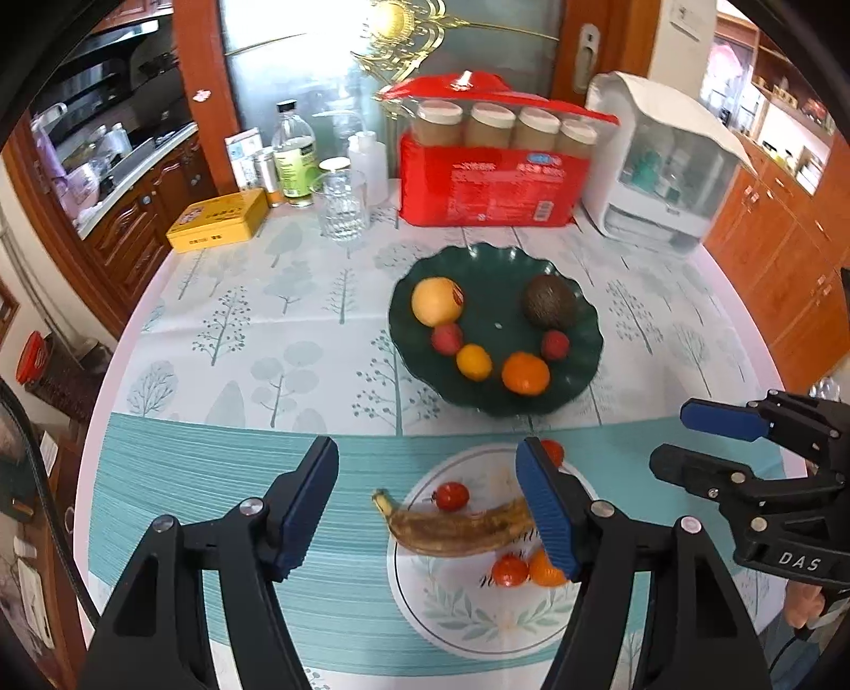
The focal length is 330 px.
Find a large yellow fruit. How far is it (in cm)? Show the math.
Position in the image: (438, 298)
Endpoints: (412, 307), (462, 294)
Size in pixels = sqrt((462 - 412)^2 + (307 - 294)^2) = 52 px
Real size: about 5.4 cm
Depth = focal length * real size / size in pixels = 330 * 5.4 / 52 = 34.3 cm
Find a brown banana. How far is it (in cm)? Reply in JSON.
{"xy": [447, 535], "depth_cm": 22.1}
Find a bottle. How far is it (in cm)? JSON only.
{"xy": [293, 142], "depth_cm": 42.0}
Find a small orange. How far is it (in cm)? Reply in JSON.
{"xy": [524, 372], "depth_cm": 28.9}
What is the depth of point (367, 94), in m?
0.44
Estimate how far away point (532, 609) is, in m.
0.21
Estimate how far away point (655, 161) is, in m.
0.38
